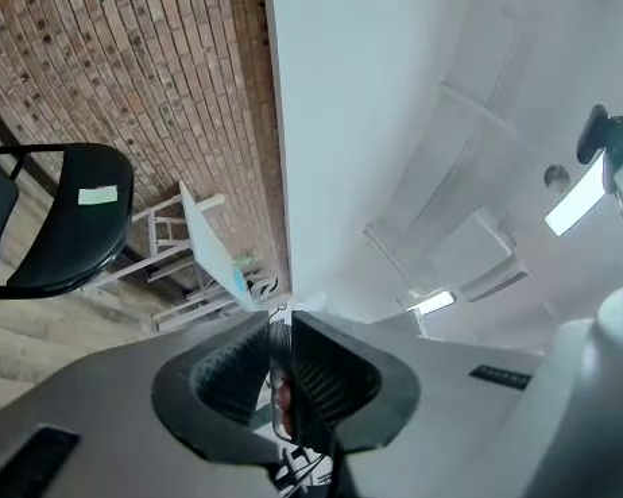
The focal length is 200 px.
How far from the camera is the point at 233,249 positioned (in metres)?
1.895

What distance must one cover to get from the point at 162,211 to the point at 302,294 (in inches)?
143.23

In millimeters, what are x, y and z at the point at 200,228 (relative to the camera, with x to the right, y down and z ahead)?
(-630, -102, 1048)

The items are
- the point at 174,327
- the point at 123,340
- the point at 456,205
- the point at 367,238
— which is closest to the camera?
the point at 123,340

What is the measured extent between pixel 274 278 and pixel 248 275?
1.055ft

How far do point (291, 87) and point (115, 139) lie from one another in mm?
903

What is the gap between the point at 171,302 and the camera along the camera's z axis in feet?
5.552

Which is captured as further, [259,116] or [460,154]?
[460,154]

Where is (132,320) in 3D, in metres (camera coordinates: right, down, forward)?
(-1.141, 0.529, 1.034)

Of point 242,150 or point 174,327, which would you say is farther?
point 174,327

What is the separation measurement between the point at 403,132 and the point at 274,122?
124.9 cm

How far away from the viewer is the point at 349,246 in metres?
3.381

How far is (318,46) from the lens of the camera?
66.7 cm

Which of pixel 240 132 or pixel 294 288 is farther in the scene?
pixel 294 288

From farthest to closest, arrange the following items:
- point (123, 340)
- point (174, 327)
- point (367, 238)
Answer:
point (367, 238), point (174, 327), point (123, 340)

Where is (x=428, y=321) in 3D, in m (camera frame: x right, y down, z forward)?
(1.820, 1.165, 3.045)

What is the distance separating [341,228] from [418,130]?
1403 mm

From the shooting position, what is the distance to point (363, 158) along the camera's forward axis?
5.249 feet

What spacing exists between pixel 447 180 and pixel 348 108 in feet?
4.774

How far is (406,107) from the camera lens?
4.402 feet

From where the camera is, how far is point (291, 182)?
1.376 metres

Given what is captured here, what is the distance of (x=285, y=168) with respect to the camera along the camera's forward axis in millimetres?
1241

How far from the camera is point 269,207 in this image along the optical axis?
1.669 metres
